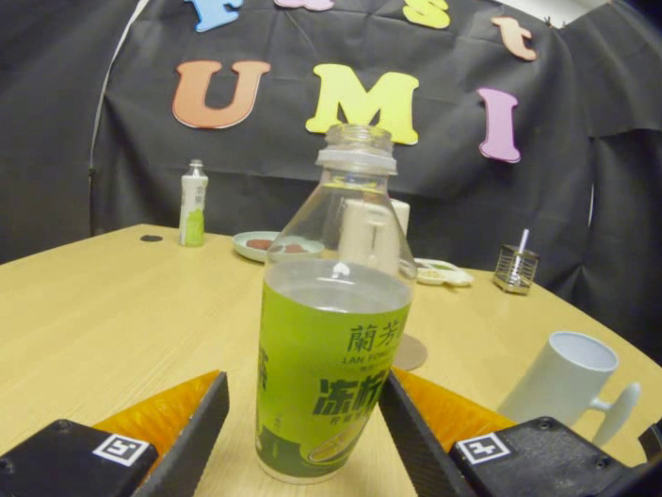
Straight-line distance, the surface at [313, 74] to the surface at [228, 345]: 905 millimeters.
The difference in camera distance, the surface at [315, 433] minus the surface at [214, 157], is -705 millimeters.
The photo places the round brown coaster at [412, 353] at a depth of 300 millimeters.
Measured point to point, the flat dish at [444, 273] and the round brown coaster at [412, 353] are 370 millimeters apart.
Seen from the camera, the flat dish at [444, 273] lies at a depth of 627 millimeters.
